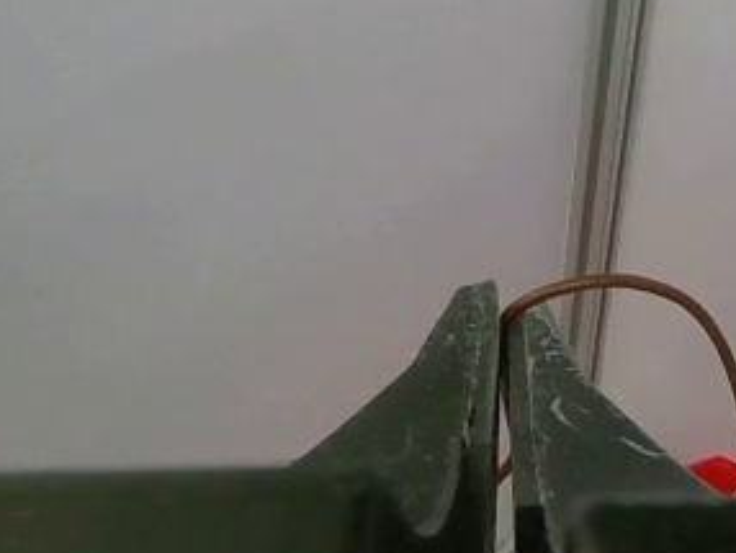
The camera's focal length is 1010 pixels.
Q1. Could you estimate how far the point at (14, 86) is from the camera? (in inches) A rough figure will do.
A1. 14 in

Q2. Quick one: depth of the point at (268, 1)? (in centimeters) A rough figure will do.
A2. 42 cm

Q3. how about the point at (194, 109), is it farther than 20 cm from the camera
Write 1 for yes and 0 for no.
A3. 1

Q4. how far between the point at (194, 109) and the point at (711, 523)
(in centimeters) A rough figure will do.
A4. 39 cm

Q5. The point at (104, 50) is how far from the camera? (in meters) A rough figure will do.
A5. 0.37 m

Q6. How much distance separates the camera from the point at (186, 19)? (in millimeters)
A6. 393 mm

